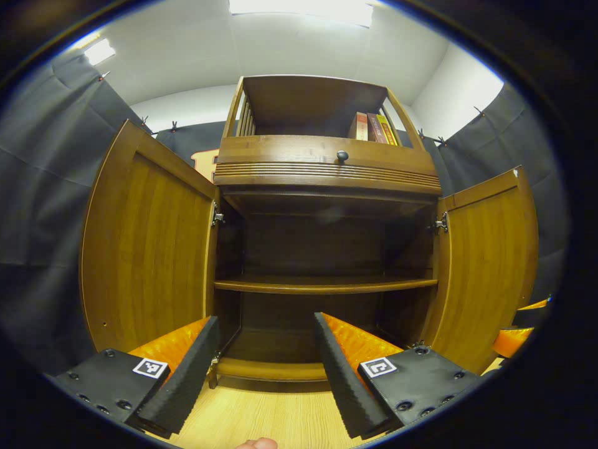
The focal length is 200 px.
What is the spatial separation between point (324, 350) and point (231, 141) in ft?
1.653

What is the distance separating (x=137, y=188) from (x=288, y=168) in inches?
12.11

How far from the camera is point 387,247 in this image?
0.722 metres

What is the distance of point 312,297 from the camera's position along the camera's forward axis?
2.336ft

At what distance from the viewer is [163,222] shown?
236 mm

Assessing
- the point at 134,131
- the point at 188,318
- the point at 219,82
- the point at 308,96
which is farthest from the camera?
the point at 219,82

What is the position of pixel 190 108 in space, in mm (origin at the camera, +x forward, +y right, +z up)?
(1680, -1161, 1554)

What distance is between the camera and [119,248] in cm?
15.1

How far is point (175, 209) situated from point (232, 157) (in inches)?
8.71

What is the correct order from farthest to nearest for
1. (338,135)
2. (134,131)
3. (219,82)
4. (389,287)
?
1. (219,82)
2. (338,135)
3. (389,287)
4. (134,131)

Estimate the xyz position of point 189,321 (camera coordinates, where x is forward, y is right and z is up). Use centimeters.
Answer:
(28.7, -19.3, -20.6)

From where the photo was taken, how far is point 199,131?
1.034 metres

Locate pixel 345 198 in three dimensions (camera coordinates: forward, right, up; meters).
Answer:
(0.438, 0.106, 0.065)

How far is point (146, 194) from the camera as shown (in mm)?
195

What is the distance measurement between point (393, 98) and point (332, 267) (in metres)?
0.778

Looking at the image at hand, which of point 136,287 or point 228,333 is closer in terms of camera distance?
point 136,287

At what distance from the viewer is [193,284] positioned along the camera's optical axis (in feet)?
1.037

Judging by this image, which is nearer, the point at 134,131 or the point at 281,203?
the point at 134,131

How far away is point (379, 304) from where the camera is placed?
28.44 inches

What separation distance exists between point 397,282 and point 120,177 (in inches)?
22.56

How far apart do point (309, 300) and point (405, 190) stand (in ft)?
1.795

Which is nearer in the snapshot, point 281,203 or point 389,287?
point 389,287

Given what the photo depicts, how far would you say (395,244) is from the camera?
0.664 meters
